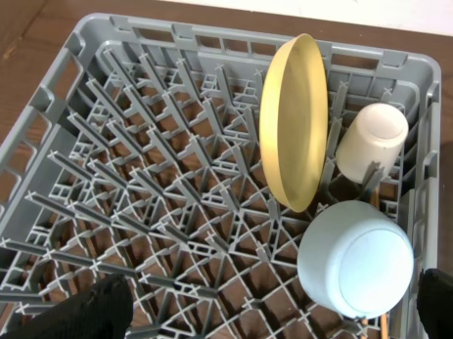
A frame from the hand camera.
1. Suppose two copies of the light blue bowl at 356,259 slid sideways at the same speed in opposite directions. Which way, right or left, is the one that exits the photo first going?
Right.
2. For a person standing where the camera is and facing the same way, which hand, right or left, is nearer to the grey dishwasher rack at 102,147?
Left.
